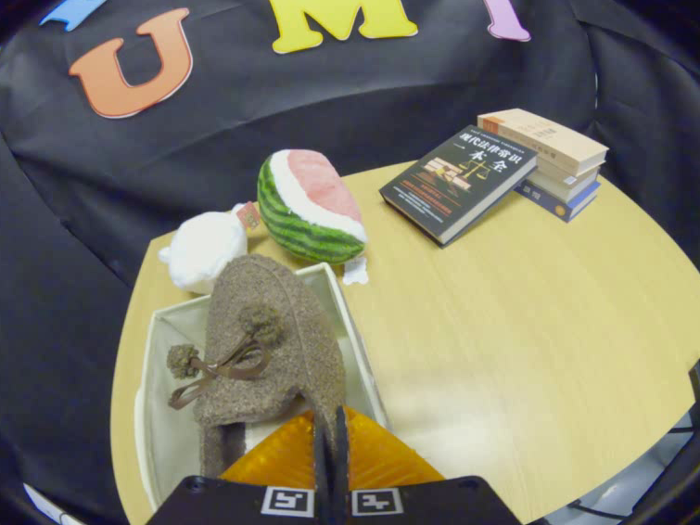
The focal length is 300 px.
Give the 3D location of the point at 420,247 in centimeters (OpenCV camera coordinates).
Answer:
(11.5, -2.9, 48.0)

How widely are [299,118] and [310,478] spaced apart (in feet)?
2.425

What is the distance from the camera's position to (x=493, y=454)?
22.1 cm

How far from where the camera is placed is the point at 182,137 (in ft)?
1.889

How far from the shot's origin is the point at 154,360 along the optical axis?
8.64 inches

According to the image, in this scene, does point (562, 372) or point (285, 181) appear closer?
point (562, 372)

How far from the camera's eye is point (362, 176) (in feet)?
2.240

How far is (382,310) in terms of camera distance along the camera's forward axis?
404 millimetres

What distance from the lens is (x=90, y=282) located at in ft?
2.103

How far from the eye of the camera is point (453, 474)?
8.49 inches

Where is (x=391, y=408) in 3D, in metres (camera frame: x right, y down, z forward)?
(0.049, 0.191, 0.302)

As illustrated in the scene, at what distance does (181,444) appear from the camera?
0.189 m

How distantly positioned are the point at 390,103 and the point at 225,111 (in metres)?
0.399

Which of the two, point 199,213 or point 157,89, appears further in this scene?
point 199,213

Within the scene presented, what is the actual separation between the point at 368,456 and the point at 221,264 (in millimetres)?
391

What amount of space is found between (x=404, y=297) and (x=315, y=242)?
15.1cm

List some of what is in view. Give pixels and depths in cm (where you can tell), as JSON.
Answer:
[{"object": "open storage box", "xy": [337, 301]}, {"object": "white plush toy", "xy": [201, 249], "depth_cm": 41.1}, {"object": "dark book", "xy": [457, 183], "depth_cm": 47.8}, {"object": "light wooden table", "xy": [540, 348], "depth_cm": 30.8}, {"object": "plush watermelon slice", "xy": [309, 205], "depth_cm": 41.0}]

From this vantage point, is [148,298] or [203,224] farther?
[148,298]
